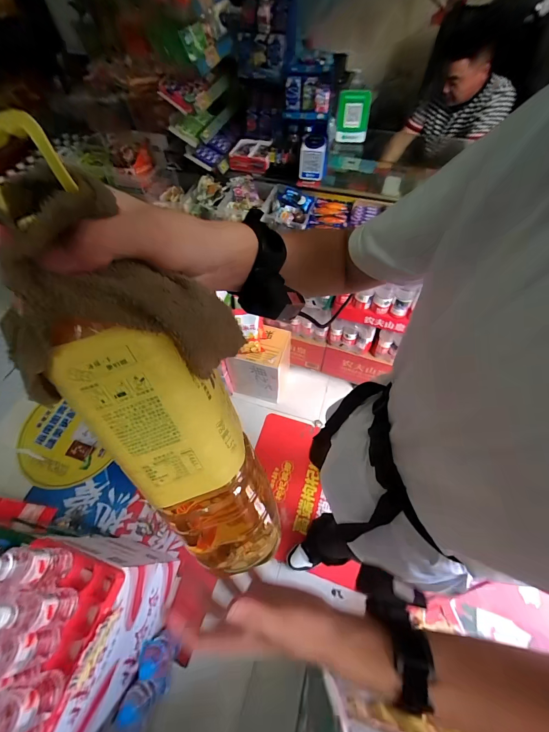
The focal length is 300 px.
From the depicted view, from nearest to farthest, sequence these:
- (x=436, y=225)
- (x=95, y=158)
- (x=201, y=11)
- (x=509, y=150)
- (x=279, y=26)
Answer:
(x=509, y=150), (x=436, y=225), (x=201, y=11), (x=279, y=26), (x=95, y=158)

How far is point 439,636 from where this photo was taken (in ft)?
1.00

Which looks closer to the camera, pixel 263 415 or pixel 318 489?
pixel 318 489

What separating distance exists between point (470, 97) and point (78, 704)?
2.36 m

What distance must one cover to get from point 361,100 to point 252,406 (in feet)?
4.52

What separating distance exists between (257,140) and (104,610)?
149.6 cm

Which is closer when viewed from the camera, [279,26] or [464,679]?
[464,679]

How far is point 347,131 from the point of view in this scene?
1156 millimetres

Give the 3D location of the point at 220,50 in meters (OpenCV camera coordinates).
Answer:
(-0.173, -0.996, 0.917)

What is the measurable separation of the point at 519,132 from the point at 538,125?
10 mm

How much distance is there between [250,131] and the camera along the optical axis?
1163 millimetres

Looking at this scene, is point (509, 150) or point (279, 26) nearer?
point (509, 150)

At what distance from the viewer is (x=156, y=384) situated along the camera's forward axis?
167 millimetres

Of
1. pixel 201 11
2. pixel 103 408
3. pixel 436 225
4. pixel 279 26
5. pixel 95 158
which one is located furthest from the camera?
pixel 95 158

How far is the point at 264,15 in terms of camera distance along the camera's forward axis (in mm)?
890

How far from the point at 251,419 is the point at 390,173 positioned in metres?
1.26

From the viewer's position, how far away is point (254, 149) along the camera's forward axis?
1115mm

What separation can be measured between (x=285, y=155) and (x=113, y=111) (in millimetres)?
661

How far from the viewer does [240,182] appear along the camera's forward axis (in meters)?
1.07

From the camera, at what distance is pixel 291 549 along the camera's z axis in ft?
4.20

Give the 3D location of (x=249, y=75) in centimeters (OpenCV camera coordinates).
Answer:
(-8.7, -98.0, 98.2)

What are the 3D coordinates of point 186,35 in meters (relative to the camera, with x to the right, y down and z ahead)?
(-0.248, -0.925, 0.809)

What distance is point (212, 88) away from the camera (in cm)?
96.9
